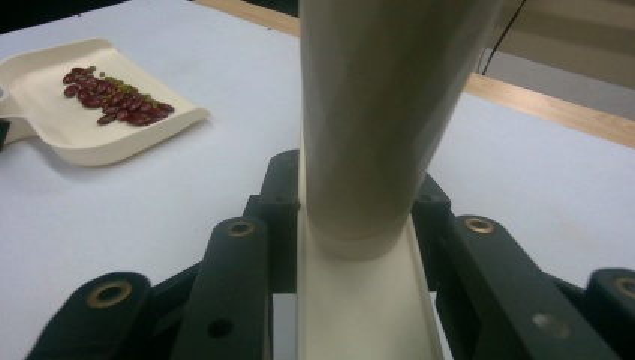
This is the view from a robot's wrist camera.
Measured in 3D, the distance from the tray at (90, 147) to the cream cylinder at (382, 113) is 0.22 m.
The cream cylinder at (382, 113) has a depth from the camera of 0.05 m.
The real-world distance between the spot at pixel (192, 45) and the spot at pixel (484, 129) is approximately 0.31 m.
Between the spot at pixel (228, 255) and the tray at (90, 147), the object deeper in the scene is the tray at (90, 147).
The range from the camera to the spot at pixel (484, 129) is 0.28 m.
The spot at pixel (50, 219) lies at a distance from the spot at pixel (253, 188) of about 0.12 m.
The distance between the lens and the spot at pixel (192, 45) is 0.36 m.
